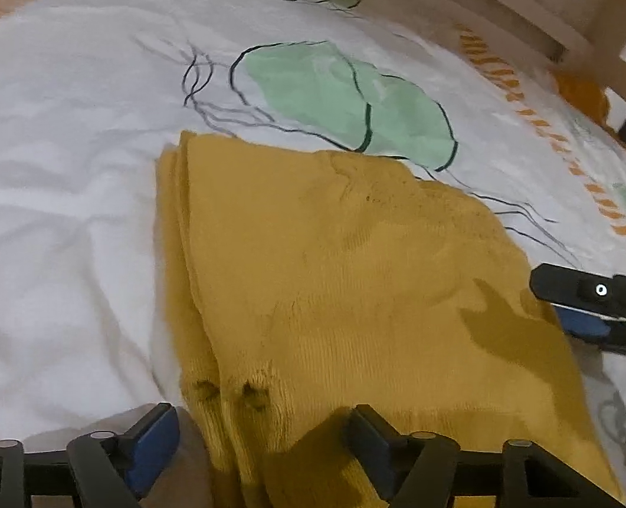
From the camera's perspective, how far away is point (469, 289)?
7.80 inches

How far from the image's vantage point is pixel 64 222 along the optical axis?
0.589ft

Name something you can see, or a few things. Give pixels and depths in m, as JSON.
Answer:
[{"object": "folded mustard-yellow knitted garment", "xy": [328, 298], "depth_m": 0.169}]

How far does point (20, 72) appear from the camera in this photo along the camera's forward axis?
26.6cm

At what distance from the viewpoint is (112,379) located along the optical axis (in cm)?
13.7

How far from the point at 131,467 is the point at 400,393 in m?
0.098

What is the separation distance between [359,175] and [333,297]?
0.309 feet

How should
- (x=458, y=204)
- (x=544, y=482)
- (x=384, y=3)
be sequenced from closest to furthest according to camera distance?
1. (x=544, y=482)
2. (x=458, y=204)
3. (x=384, y=3)

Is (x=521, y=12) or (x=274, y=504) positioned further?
(x=521, y=12)

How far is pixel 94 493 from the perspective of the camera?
6.4cm

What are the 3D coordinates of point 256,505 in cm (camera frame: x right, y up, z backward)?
(-1.6, -7.4, -11.4)

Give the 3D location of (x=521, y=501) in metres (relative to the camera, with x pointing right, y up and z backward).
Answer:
(0.040, -0.044, -0.065)

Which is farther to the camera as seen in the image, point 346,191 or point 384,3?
point 384,3

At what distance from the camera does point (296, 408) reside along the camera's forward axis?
13.4 cm

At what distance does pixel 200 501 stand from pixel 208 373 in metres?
0.043

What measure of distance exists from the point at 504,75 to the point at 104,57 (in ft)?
2.581

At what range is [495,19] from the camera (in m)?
1.066

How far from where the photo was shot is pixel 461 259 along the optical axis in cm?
21.4
